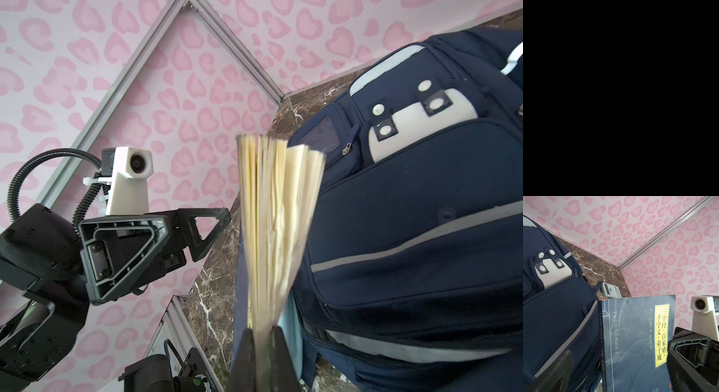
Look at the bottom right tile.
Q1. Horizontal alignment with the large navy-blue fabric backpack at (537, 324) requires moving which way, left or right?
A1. left

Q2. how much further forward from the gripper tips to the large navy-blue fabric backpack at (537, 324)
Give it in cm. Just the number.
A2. 9.3

